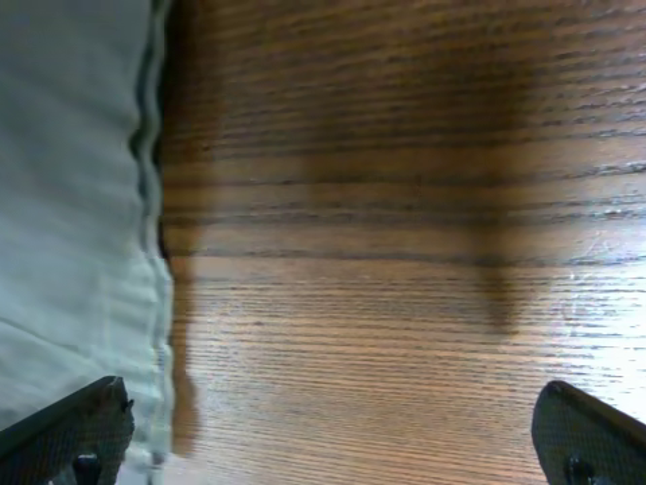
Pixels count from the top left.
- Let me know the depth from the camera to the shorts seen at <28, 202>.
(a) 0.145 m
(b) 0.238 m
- a
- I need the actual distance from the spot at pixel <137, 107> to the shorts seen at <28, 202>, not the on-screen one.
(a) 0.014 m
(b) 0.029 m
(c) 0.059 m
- c
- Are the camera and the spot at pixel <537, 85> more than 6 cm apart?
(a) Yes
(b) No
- a
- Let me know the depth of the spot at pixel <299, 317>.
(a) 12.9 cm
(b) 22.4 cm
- a
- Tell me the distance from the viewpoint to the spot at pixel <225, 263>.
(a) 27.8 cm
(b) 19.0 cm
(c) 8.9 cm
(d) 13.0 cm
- d
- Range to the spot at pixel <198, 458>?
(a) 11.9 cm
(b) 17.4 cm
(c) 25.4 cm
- b
